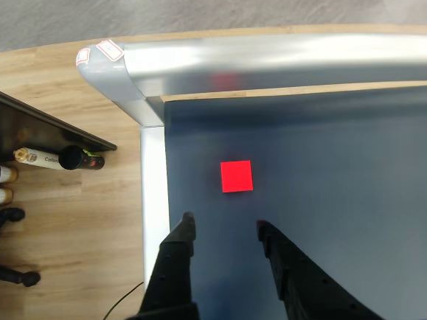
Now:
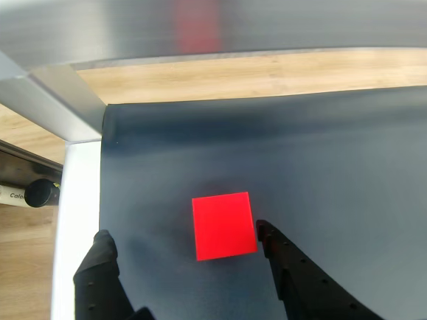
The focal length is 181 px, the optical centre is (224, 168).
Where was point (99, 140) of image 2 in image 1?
[162, 126]
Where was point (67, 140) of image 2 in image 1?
[142, 125]
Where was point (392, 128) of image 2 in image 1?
[354, 124]
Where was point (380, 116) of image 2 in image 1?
[347, 114]
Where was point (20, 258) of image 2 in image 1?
[56, 212]
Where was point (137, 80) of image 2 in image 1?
hidden
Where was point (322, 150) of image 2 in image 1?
[303, 137]
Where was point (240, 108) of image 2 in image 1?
[251, 107]
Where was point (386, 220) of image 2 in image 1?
[337, 183]
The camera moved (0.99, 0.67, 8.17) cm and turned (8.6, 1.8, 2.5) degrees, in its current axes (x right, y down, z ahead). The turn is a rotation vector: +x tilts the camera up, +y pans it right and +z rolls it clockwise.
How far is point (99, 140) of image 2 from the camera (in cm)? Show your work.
Match in image 1: (162, 126)
Lens distortion: small
Corrected for the turn = (162, 126) rotated by (-8.6, -1.8, -2.5) degrees = (156, 156)
Shift in x = 156 − 99 = 57 px
Pixels from centre = 156 − 224 = -68 px
Depth = (focal length × move right − pixels from centre × move ahead) / shift = (181 × 0.99 − (-68) × 8.17) / 57 = (179.19 − (-555.56)) / 57 = 734.75 / 57 = 12.9 cm
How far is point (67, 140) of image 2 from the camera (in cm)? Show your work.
Match in image 1: (142, 125)
Lens distortion: small
Corrected for the turn = (142, 125) rotated by (-8.6, -1.8, -2.5) degrees = (136, 156)
Shift in x = 136 − 67 = 69 px
Pixels from centre = 136 − 224 = -88 px
Depth = (focal length × move right − pixels from centre × move ahead) / shift = (181 × 0.99 − (-88) × 8.17) / 69 = (179.19 − (-718.96)) / 69 = 898.15 / 69 = 13.0 cm
